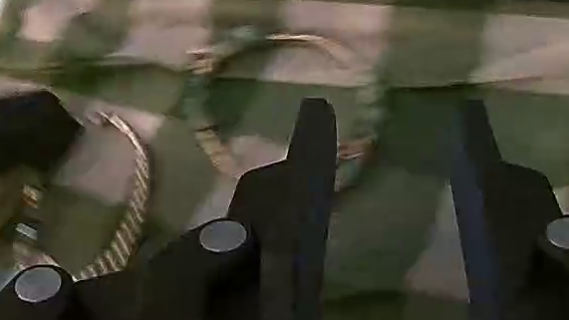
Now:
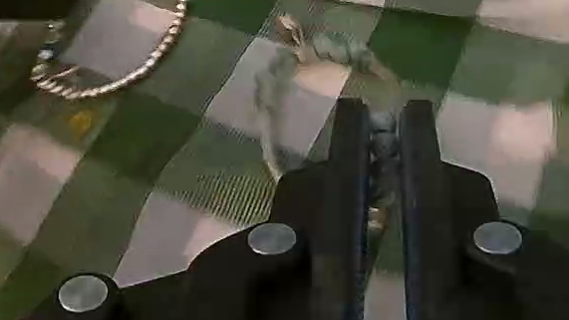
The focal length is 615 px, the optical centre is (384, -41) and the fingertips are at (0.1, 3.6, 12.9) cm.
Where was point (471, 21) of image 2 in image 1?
[474, 88]
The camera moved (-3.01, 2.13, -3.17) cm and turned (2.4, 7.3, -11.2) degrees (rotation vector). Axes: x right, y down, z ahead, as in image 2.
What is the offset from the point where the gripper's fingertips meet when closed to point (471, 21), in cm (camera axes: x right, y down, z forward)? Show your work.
In image 1: (474, 88)
Lens distortion: small
Corrected for the turn = (474, 88) rotated by (-2.4, -7.3, 11.2) degrees = (367, 121)
Shift in x = 367 − 471 = -104 px
Pixels from centre = 367 − 384 = -17 px
Depth = (focal length × move right − pixels from centre × move ahead) ÷ shift = (615 × (-3.01) − (-17) × (-3.17)) ÷ (-104) = (-1851.15 − 53.89) ÷ (-104) = -1905.04 ÷ (-104) = 18.3 cm
Right of the camera = (x − centre x) × depth ÷ focal length = (471 − 384) × 18.3 ÷ 615 = 2.6 cm
Down from the camera = (y − centre y) × depth ÷ focal length = (21 − (-41)) × 18.3 ÷ 615 = 1.8 cm
From the fingertips = (right, down, depth) − fingertips = (2.6, 1.8, 18.3) − (0.1, 3.6, 12.9) = (2.5, -1.8, 5.4) cm
Between the fingers? no
